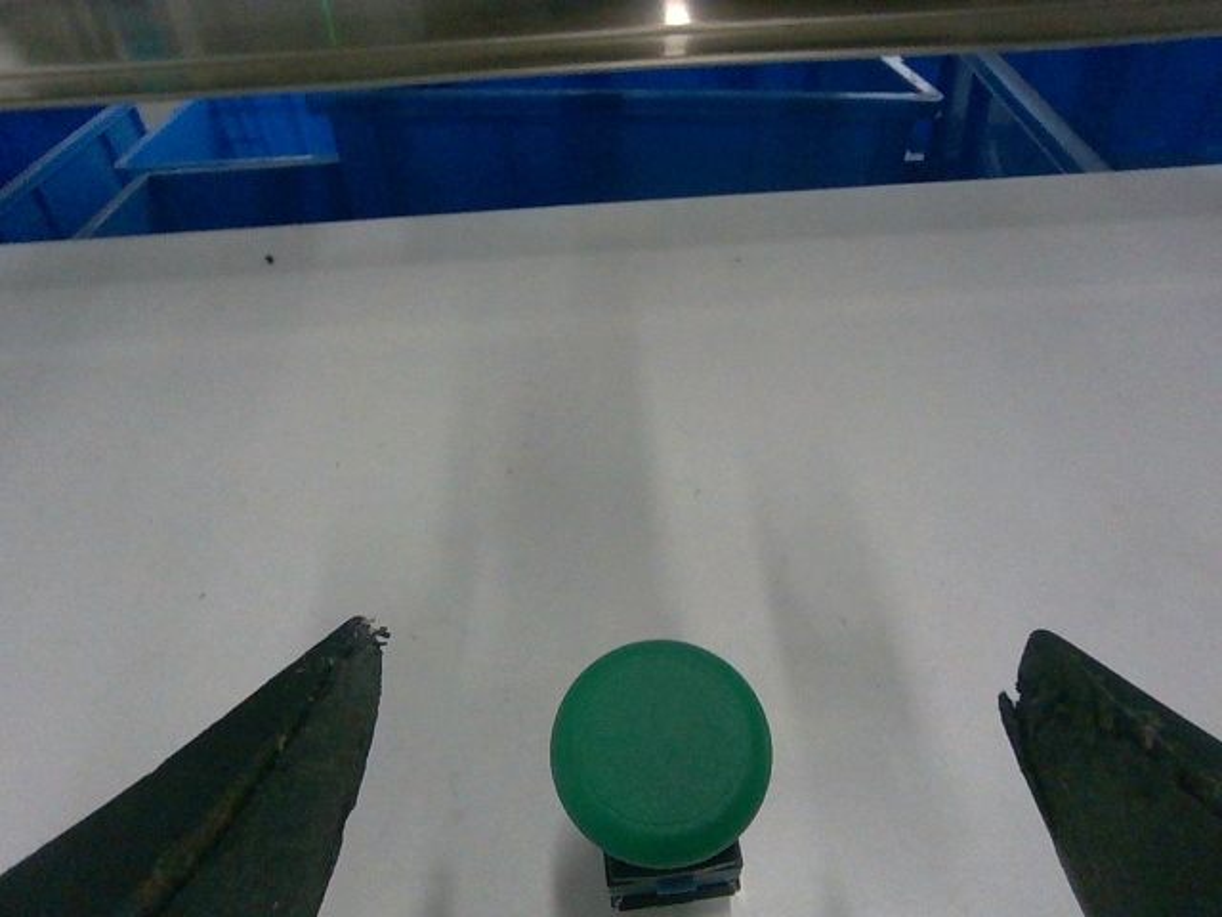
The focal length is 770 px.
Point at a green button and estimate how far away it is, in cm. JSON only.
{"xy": [661, 759], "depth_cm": 12.8}
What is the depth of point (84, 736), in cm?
21.6
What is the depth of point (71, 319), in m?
0.33
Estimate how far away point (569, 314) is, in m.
0.31
